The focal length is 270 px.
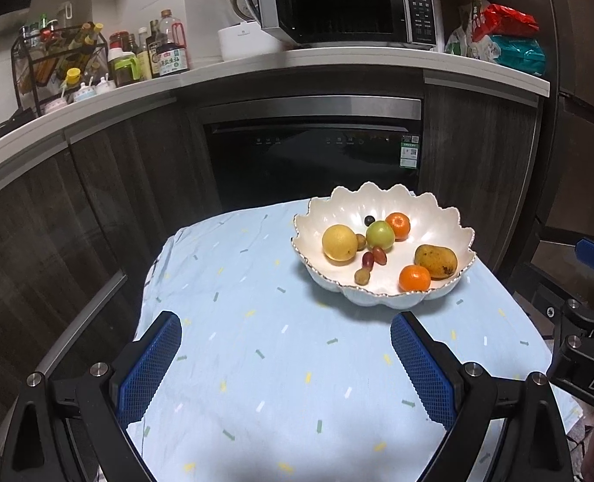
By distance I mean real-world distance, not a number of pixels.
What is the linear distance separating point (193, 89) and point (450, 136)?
0.687m

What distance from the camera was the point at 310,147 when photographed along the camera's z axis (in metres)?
0.658

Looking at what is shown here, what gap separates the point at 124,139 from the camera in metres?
0.485

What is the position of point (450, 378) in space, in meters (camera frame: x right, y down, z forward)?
(0.047, 0.042, 0.064)

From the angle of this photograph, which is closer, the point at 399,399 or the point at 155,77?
the point at 399,399

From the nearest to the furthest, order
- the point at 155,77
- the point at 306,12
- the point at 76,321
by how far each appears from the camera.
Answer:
the point at 76,321 < the point at 306,12 < the point at 155,77

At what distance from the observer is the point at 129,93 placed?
0.446 m

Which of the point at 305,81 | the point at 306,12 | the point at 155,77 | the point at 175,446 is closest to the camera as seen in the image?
the point at 175,446

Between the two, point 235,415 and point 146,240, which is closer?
point 235,415

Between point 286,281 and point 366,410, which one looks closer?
point 366,410

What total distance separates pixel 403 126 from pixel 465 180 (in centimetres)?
21.5

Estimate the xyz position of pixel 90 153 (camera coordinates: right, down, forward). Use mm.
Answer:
(-420, -179, 405)

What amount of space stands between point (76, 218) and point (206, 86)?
477 millimetres

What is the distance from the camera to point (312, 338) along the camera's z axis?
322mm

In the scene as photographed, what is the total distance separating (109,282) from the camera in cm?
50.2

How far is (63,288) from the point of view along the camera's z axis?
0.377 metres

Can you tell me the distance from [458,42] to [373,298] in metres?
0.890

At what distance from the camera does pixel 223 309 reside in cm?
36.6

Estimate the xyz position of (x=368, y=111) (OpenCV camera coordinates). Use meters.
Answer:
(0.170, -0.301, 0.557)

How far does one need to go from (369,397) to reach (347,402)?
0.024 meters

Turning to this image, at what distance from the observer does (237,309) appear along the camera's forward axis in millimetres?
365

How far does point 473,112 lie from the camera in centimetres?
47.1

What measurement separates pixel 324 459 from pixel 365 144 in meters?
0.627
